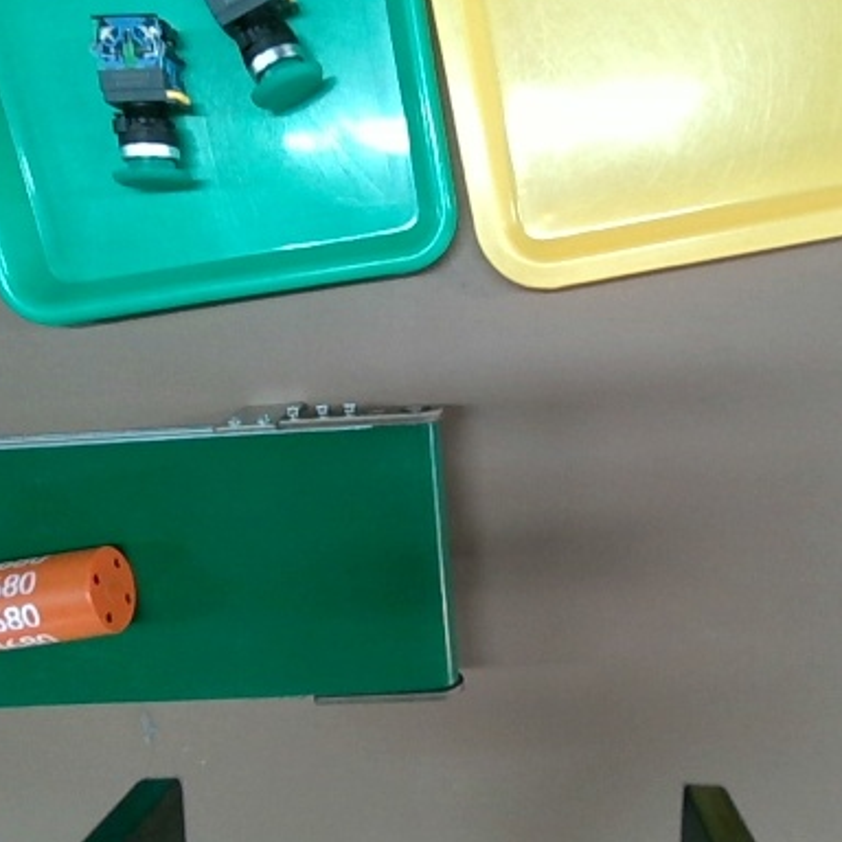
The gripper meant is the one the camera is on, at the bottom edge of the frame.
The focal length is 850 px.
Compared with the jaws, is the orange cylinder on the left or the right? left
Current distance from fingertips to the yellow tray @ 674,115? 39.6cm
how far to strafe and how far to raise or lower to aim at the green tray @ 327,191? left 7.8cm, then up 19.0cm
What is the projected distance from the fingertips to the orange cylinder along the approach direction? 26.0cm
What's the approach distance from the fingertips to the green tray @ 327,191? 32.0cm
